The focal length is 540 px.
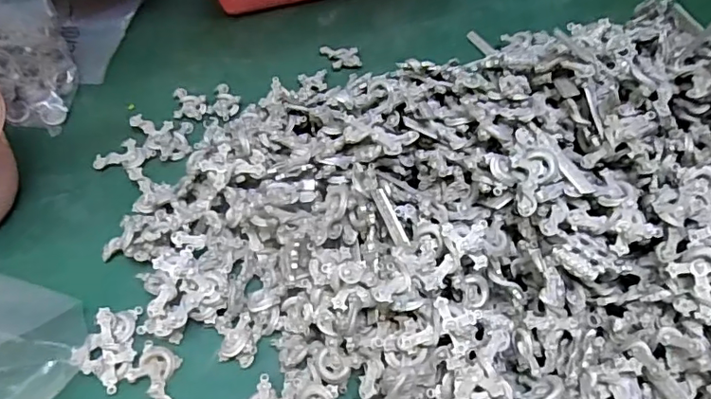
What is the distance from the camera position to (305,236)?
13.70 inches

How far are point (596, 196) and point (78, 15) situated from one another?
560 mm

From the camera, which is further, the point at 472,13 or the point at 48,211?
the point at 472,13

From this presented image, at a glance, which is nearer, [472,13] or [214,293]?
[214,293]

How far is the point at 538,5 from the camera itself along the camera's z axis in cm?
59.5

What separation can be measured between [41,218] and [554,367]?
395mm

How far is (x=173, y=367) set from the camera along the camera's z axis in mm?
348

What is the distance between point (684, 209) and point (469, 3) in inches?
13.79

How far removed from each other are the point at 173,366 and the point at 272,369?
65 mm

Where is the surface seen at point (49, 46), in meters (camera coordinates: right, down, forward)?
(-0.302, -0.151, 0.521)

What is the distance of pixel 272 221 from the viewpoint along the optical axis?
1.195 ft

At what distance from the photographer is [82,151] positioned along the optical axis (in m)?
0.47

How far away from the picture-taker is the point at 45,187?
1.466 ft

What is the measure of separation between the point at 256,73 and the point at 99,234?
0.22m

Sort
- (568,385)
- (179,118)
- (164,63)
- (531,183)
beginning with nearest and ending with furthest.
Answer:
1. (568,385)
2. (531,183)
3. (179,118)
4. (164,63)

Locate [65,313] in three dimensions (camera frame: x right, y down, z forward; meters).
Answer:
(-0.191, 0.075, 0.350)

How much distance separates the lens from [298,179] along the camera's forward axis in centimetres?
38.2

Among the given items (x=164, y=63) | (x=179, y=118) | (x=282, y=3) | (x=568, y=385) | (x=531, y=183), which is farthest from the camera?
(x=282, y=3)

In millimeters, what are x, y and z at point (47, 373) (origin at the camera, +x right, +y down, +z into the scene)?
(-195, 111, 338)

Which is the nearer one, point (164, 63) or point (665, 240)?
point (665, 240)

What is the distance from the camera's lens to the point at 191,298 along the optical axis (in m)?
0.35

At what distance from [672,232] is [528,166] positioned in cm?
9.5

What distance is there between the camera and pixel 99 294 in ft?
1.26
